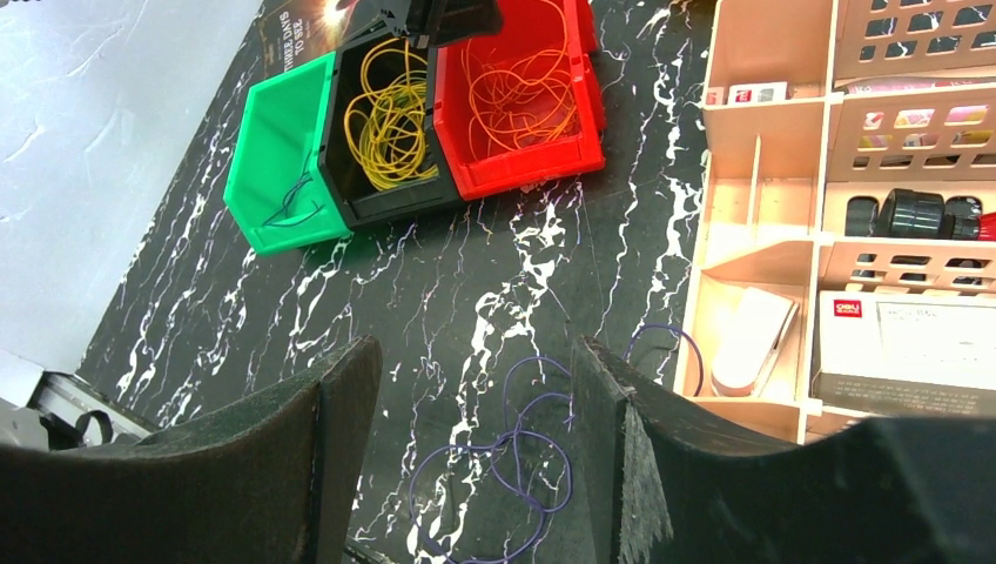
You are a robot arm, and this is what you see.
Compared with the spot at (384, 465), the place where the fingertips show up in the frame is higher.
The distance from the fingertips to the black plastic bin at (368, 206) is 337 mm.
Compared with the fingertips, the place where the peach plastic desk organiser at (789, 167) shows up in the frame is higher.
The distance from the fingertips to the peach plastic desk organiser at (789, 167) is 271 mm.
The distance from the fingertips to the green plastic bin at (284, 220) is 418 mm.
